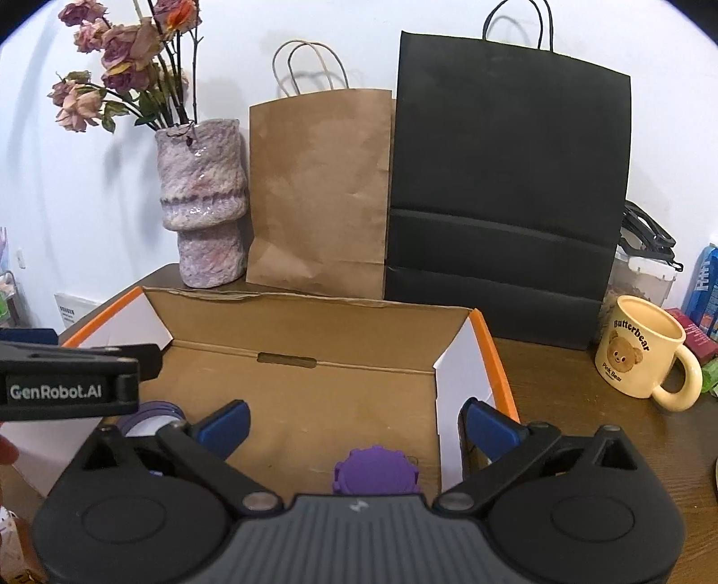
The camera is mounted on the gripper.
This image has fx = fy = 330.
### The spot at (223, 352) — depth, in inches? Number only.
12.6

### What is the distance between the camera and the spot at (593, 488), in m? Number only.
0.050

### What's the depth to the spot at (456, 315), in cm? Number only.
26.9

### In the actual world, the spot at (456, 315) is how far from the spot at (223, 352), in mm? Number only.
229

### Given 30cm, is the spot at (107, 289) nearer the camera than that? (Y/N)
N.

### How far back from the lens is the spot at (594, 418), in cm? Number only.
24.4

